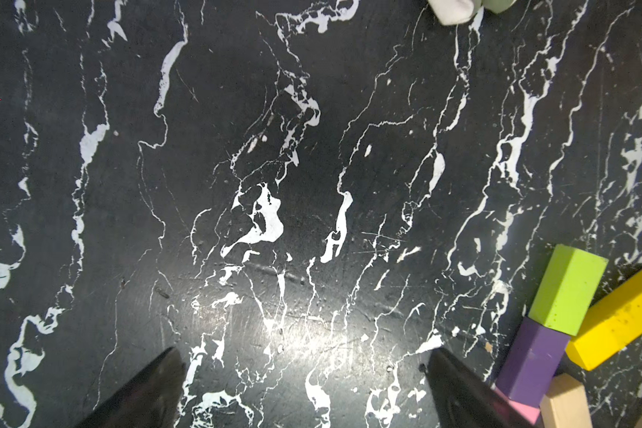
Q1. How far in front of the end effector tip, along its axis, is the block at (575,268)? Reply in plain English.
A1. Estimated 9 cm.

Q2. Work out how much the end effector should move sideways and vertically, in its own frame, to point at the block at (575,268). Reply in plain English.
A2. Move the gripper 20 cm right and 3 cm down.

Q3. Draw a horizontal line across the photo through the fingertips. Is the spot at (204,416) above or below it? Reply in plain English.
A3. In the photo, the spot at (204,416) is below the fingertips.

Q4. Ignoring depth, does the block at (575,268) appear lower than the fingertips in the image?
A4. No.

